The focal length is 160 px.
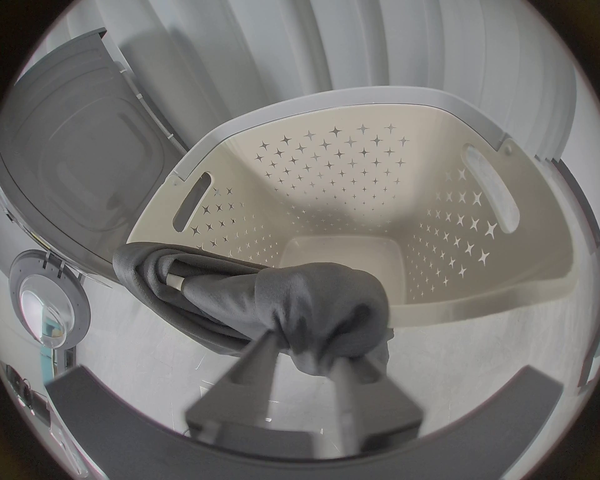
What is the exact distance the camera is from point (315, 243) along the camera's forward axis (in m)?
0.465

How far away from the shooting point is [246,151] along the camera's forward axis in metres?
0.262

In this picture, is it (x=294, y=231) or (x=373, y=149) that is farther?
(x=294, y=231)

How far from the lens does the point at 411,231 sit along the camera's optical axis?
12.40 inches

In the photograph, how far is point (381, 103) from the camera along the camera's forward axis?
0.537ft

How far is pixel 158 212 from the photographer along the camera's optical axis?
16.5cm

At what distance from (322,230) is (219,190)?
286mm

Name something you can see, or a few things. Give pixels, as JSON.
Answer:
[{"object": "garment", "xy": [312, 307]}]

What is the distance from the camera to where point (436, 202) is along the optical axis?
0.668 feet

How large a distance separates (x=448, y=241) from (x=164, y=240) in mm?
383

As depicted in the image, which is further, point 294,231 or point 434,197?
point 294,231

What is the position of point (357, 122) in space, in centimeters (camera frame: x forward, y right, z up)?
(19.3, 8.0, 16.5)

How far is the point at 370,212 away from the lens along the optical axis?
34.1 centimetres

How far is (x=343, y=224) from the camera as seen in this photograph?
404mm

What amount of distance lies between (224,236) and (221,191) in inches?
3.17

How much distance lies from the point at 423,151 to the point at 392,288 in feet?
0.981

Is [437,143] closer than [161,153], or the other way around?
[437,143]

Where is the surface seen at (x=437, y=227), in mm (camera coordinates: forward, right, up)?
(208, 217, 18)
